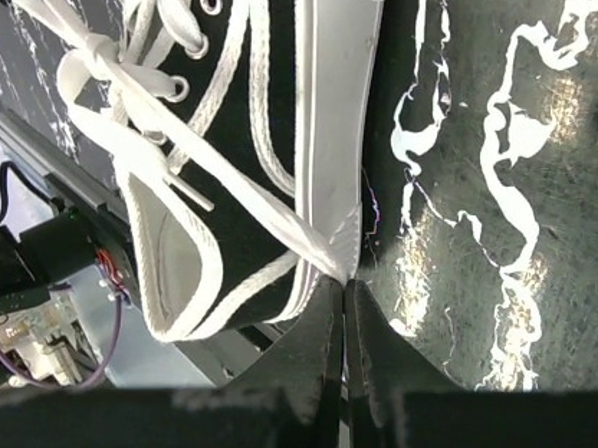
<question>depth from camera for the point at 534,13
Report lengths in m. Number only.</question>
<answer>0.146</answer>
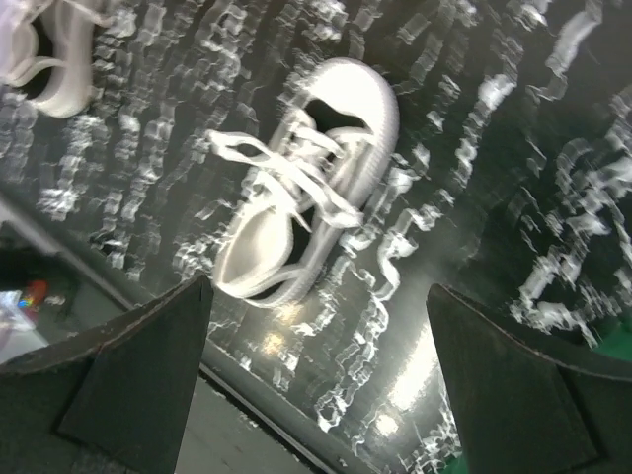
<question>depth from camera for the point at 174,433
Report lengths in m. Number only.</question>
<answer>0.113</answer>
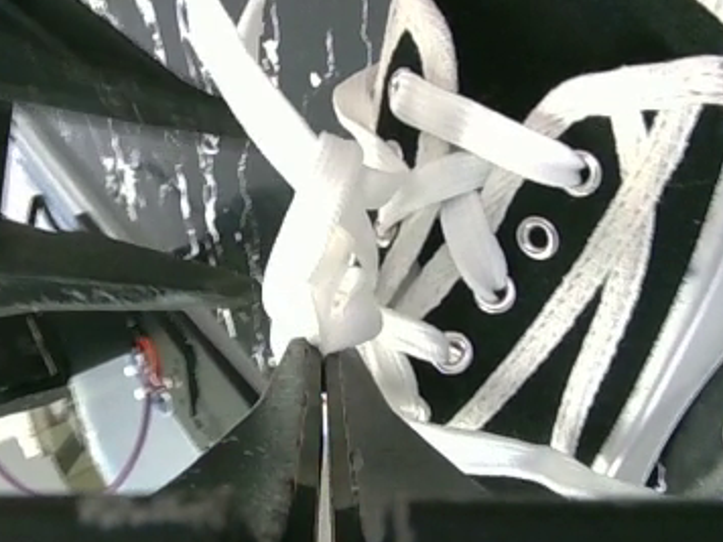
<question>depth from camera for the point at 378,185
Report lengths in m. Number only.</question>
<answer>0.160</answer>
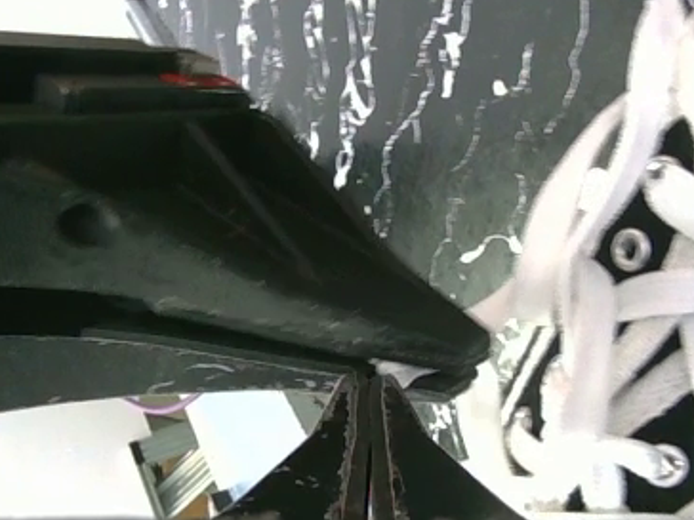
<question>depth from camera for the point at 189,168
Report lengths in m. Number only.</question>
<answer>0.156</answer>
